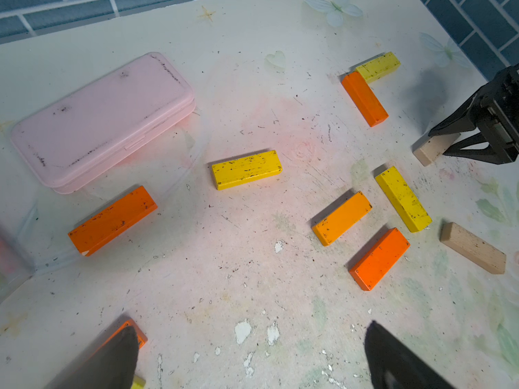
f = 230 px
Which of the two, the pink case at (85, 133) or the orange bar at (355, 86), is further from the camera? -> The orange bar.
